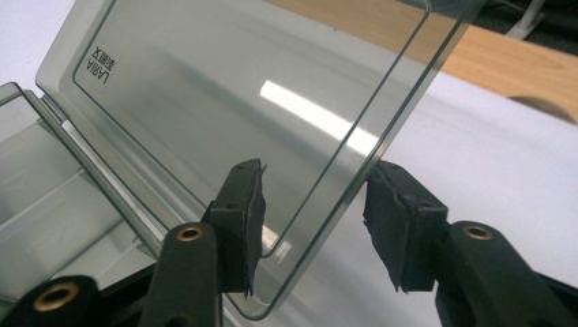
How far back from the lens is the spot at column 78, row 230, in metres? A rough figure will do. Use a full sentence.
Seen from the camera, the spot at column 78, row 230 lies at a depth of 0.14 m.
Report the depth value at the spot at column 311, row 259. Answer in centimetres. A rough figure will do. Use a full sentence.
Measured from the camera, the spot at column 311, row 259 is 14 cm away.
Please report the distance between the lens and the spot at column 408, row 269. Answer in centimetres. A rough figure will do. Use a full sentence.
The distance from the camera to the spot at column 408, row 269 is 7 cm.
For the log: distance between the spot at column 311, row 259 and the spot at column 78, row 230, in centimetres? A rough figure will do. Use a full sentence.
A string stretched from the spot at column 311, row 259 to the spot at column 78, row 230 would measure 11 cm.
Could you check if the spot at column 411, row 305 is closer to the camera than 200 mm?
Yes
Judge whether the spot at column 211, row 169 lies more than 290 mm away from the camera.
No
